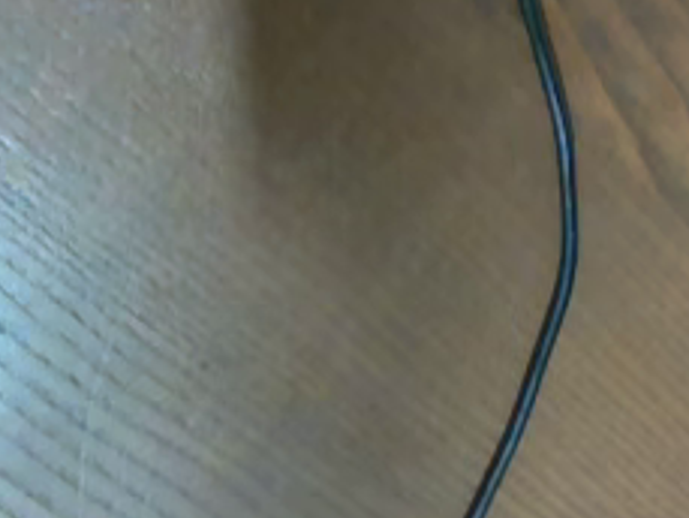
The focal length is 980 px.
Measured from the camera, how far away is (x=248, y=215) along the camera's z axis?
24.5cm

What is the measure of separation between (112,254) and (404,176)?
2.84 inches

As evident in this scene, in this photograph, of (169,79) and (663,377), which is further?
(663,377)

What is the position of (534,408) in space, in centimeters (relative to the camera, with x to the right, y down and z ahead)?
(5.4, 4.2, 27.0)

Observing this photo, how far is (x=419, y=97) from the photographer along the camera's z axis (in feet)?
0.81

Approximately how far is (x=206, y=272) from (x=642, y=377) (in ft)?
0.41

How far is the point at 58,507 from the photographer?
25.1 centimetres

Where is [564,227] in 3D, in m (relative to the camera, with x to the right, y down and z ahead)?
(0.060, -0.009, 0.260)

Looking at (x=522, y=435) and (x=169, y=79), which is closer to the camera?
(x=169, y=79)

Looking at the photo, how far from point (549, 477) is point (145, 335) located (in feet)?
0.39

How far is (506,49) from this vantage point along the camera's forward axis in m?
0.25

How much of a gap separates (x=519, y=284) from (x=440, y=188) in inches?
1.37

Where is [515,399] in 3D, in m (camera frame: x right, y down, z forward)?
(0.048, 0.039, 0.268)

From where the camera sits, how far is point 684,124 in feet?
0.86

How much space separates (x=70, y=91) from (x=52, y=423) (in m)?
0.08

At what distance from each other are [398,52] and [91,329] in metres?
0.10

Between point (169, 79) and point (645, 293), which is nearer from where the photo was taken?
point (169, 79)

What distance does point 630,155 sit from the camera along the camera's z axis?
0.26m

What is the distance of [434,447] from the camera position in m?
0.27

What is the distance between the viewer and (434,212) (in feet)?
0.83

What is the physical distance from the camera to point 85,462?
0.820 feet
